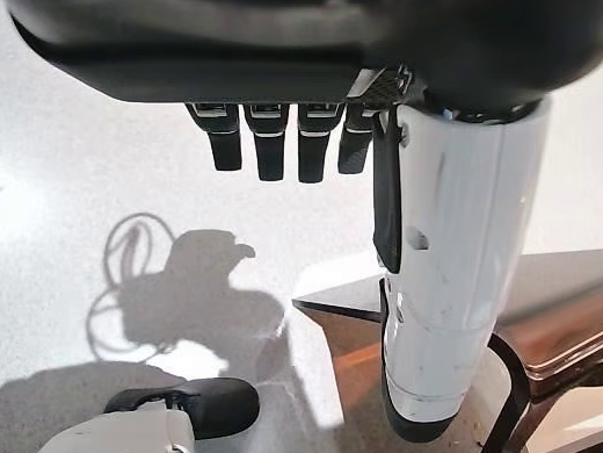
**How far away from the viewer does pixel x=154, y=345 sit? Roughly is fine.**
about 0.49 m

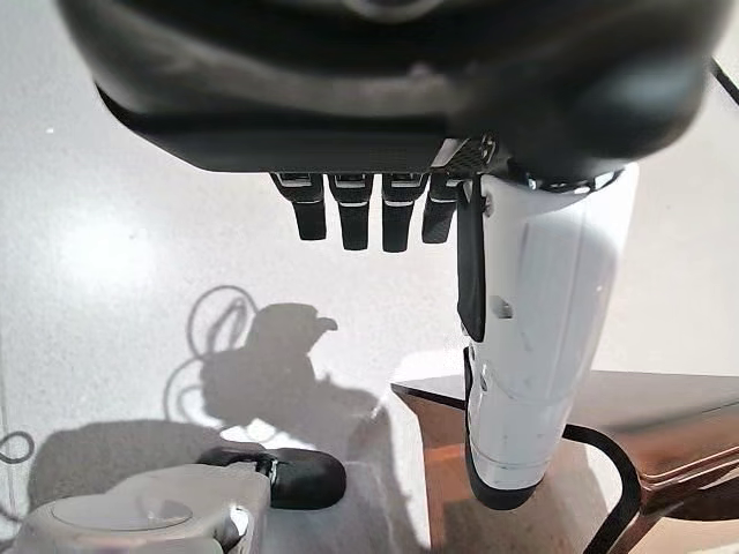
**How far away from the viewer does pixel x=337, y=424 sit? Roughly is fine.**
about 0.51 m

